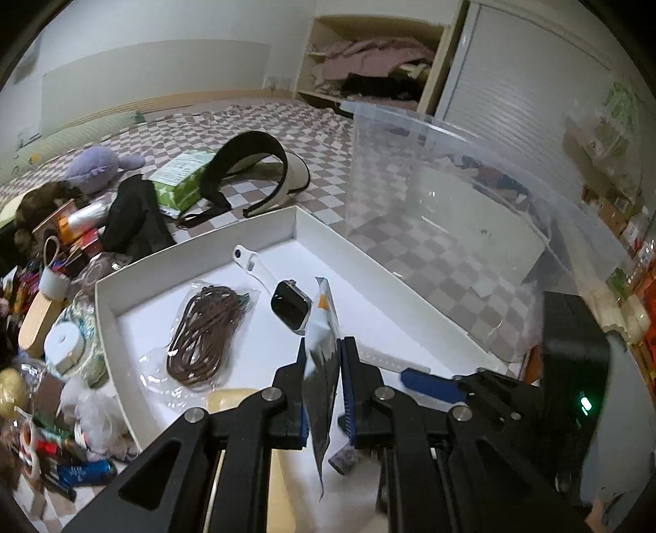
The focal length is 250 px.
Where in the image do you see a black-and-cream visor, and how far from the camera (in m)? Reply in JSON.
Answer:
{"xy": [254, 163], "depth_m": 0.494}

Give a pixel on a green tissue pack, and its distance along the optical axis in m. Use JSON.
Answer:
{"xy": [181, 181], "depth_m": 0.331}

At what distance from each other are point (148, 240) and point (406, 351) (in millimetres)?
337

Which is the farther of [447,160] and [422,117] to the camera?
[422,117]

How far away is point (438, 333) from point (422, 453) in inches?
8.12

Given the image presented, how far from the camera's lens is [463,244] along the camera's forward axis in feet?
0.798

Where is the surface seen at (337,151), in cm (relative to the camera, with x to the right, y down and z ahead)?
(3.6, -38.4, 67.3)

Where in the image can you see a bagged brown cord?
[208,331]

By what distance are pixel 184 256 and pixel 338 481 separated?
0.258 m

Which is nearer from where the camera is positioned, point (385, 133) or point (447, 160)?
point (447, 160)

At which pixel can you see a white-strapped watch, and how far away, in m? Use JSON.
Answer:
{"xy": [291, 306], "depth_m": 0.234}

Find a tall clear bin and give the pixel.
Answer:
(451,184)

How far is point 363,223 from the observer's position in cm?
32.7

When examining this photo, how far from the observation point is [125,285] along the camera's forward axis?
196mm

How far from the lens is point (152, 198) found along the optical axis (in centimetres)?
29.1

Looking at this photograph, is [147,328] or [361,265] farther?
[361,265]

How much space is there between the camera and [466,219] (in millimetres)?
222

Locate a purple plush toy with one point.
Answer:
[98,163]

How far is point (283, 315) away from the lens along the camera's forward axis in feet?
0.791

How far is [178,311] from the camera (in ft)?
0.734

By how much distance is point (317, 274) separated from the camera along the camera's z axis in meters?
0.307

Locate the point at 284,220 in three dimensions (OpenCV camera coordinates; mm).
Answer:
(-53, -79, 320)

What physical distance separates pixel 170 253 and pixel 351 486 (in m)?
0.271
